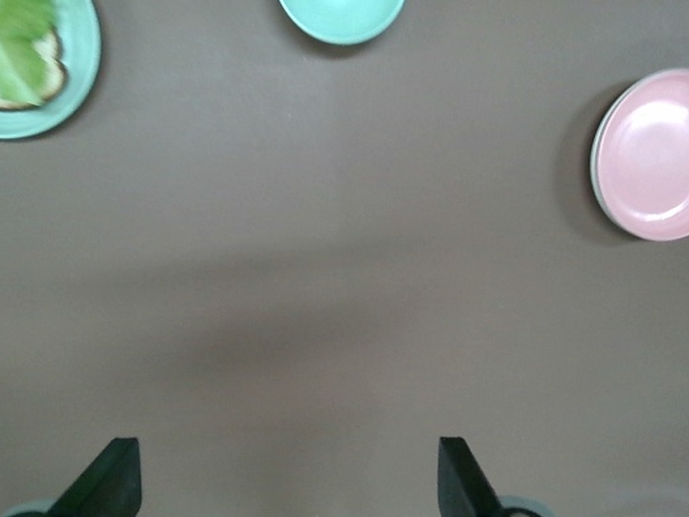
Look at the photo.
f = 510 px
Query: Which is closer to the camera if you compare the spot at x=658, y=421 and the spot at x=99, y=464?
Result: In this photo, of the spot at x=658, y=421 and the spot at x=99, y=464, the one closer to the camera is the spot at x=99, y=464.
Query: Camera distance of the spot at x=642, y=159? Answer in centimetres.
Result: The depth of the spot at x=642, y=159 is 62.8 centimetres.
Query: The spot at x=658, y=421 to the spot at x=99, y=464, how far? Answer in centimetres.
Result: The distance of the spot at x=658, y=421 from the spot at x=99, y=464 is about 80.1 centimetres.
